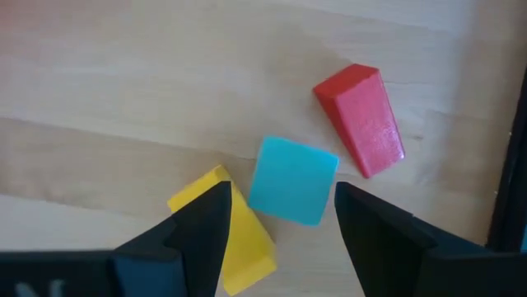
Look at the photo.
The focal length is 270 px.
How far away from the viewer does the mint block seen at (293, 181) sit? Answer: Depth: 12.3 centimeters.
